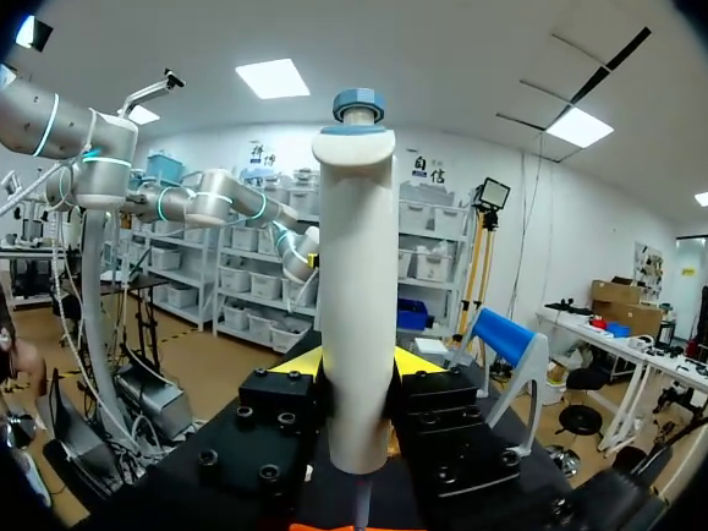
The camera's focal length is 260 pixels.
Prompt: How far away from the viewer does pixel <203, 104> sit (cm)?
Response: 233.7 cm.

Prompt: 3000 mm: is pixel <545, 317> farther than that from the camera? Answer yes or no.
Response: No.

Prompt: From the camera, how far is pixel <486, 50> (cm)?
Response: 114.6 cm.

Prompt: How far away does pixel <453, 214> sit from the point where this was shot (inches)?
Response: 81.2 in.

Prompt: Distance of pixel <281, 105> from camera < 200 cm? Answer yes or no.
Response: No.

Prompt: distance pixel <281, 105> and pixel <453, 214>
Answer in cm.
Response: 222.8 cm.

